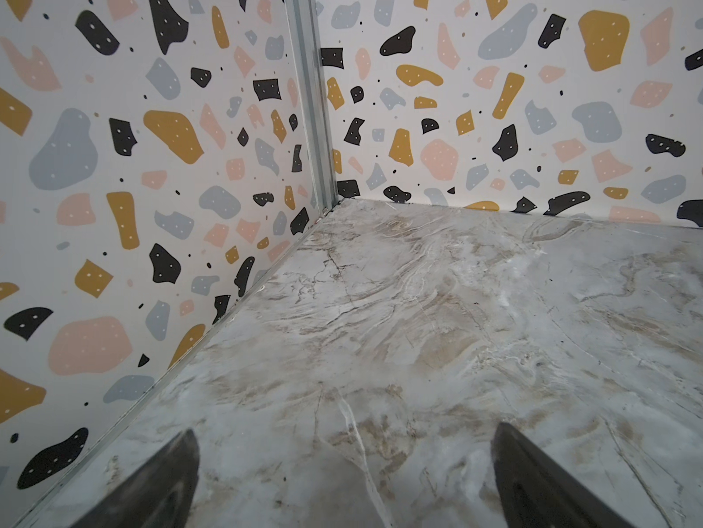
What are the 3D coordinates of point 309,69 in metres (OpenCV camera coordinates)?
(-0.065, -0.271, 0.456)

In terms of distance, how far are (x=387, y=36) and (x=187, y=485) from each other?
50.0 cm

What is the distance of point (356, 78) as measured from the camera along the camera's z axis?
1.524 feet

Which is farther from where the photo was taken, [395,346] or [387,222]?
[387,222]

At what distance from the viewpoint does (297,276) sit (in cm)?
36.2

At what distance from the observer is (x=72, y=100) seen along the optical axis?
233 millimetres

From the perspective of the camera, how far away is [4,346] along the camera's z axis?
0.208 meters

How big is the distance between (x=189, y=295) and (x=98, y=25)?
9.31 inches

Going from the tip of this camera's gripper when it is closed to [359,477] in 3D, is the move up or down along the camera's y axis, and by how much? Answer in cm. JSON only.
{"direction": "down", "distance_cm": 7.2}

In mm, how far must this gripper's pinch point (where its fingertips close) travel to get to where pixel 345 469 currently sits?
119

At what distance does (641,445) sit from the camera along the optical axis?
18.6 centimetres

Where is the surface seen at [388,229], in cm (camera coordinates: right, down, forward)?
(5.3, -4.5, 43.1)

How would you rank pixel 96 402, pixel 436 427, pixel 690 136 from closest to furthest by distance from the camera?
pixel 436 427
pixel 96 402
pixel 690 136

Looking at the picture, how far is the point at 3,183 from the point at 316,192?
0.393m

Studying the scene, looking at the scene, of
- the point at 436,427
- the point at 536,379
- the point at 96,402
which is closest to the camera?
the point at 436,427

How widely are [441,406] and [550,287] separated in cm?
18.0

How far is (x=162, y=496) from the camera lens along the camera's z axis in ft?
0.236

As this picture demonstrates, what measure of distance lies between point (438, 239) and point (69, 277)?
1.264ft

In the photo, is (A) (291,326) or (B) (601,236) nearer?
(A) (291,326)

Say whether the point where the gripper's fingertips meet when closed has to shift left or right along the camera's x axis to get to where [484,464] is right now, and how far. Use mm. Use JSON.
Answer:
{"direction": "right", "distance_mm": 87}

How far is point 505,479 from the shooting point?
0.084 m

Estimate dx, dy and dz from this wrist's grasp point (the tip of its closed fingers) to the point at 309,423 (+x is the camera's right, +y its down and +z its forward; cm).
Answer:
(-2.8, 5.6, 12.3)

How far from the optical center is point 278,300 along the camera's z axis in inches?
12.98

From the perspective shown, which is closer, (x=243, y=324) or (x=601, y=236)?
(x=243, y=324)

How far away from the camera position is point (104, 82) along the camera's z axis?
252 mm

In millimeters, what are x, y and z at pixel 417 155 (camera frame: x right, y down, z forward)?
(105, -160, 488)

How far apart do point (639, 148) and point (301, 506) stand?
51.4cm
